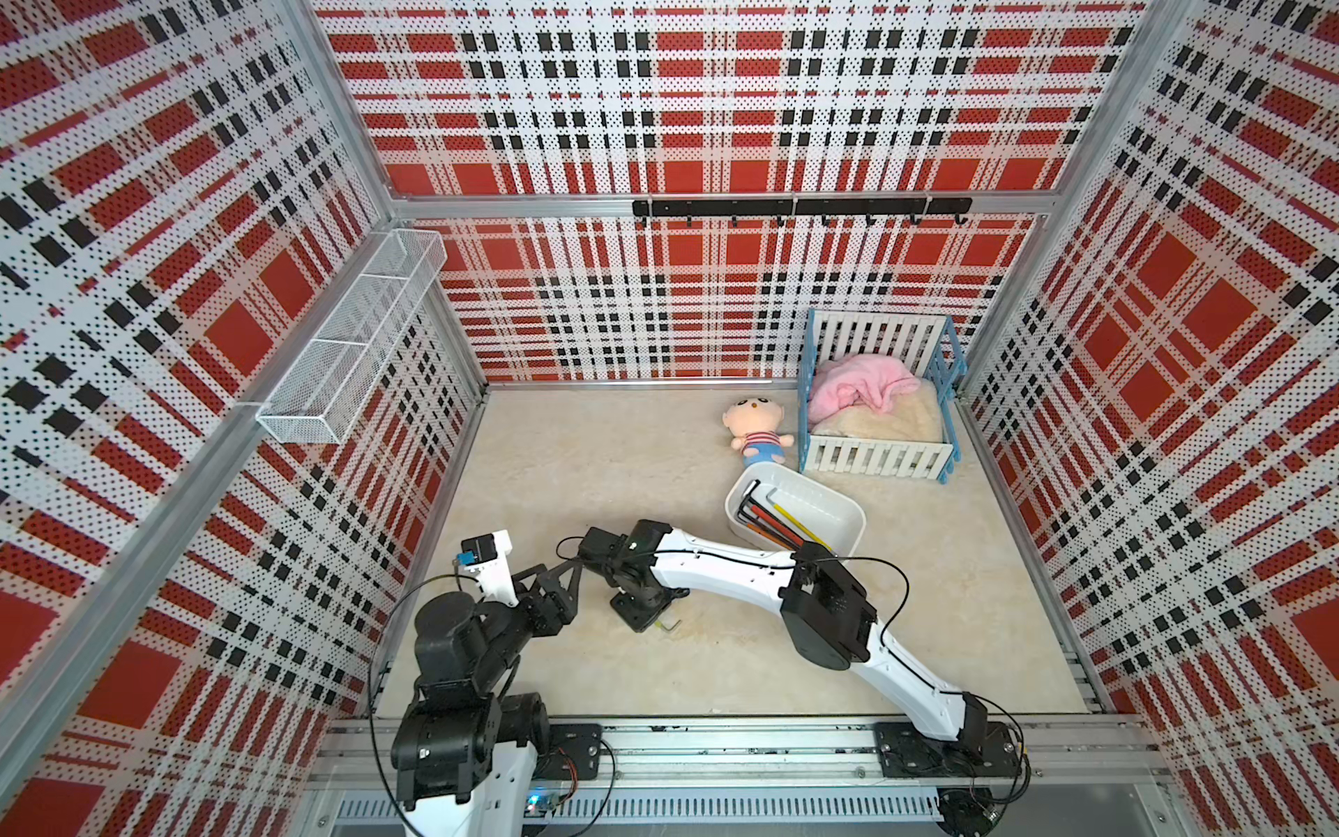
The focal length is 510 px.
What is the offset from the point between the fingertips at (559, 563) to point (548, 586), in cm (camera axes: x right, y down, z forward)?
1.1, 0.5, -9.0
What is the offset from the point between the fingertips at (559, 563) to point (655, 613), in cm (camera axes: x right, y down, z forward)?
12.5, 10.0, 8.9
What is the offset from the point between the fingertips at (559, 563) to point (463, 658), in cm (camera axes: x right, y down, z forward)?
-4.1, 4.3, -19.8
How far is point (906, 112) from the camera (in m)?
0.82
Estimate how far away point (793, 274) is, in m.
1.07
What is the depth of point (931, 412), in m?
1.06
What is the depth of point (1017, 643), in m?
0.86
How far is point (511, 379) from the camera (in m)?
1.28
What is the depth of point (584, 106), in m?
0.81
